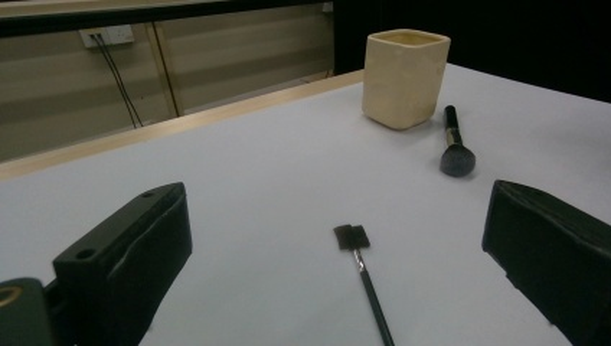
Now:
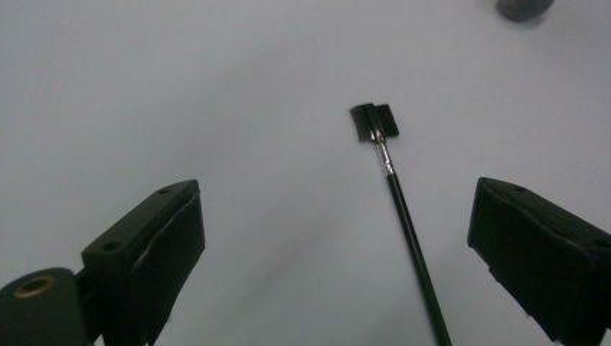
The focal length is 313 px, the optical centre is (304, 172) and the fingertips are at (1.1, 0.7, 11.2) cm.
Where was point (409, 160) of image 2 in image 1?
[379, 265]
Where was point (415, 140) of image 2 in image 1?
[384, 252]
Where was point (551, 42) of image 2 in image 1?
[481, 188]
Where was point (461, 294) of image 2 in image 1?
out of view
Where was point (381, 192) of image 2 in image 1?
[355, 285]
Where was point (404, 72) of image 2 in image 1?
[374, 207]
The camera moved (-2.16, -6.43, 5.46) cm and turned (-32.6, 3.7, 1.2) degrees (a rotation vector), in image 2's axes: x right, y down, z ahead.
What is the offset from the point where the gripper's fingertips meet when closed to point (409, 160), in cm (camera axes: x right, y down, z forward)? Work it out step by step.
Match in image 1: (379, 265)
Lens distortion: small
Without the rotation = (379, 265) rotated by (32.6, -3.7, -1.2) degrees = (357, 80)
Disparity in y = 80 - 160 = -80 px
Pixels from centre = 80 - 172 = -92 px
Depth = (focal length * move down - pixels from centre * move ahead) / disparity = (313 * (-6.43) - (-92) * 5.46) / (-80) = (-2012.59 - (-502.32)) / (-80) = -1510.27 / (-80) = 18.9 cm
Right of the camera = (x - centre x) * depth / focal length = (409 - 304) * 18.9 / 313 = 6.3 cm
Down from the camera = (y - centre y) * depth / focal length = (160 - 172) * 18.9 / 313 = -0.7 cm
From the fingertips = (right, down, depth) - fingertips = (6.3, -0.7, 18.9) - (1.1, 0.7, 11.2) = (5.2, -1.4, 7.7) cm
Would the fingertips close on that exact spot? no
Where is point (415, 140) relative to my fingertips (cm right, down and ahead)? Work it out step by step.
Match in image 1: (384, 252)
Lens distortion: small
Without the rotation = (384, 252) rotated by (32.6, -3.7, -1.2) degrees = (363, 67)
Disparity in y = 67 - 140 = -73 px
Pixels from centre = 67 - 172 = -105 px
Depth = (focal length * move down - pixels from centre * move ahead) / disparity = (313 * (-6.43) - (-105) * 5.46) / (-73) = (-2012.59 - (-573.3)) / (-73) = -1439.29 / (-73) = 19.7 cm
Right of the camera = (x - centre x) * depth / focal length = (415 - 304) * 19.7 / 313 = 7.0 cm
Down from the camera = (y - centre y) * depth / focal length = (140 - 172) * 19.7 / 313 = -2.0 cm
From the fingertips = (right, down, depth) - fingertips = (7.0, -2.0, 19.7) - (1.1, 0.7, 11.2) = (5.9, -2.7, 8.5) cm
Would the fingertips close on that exact spot? no
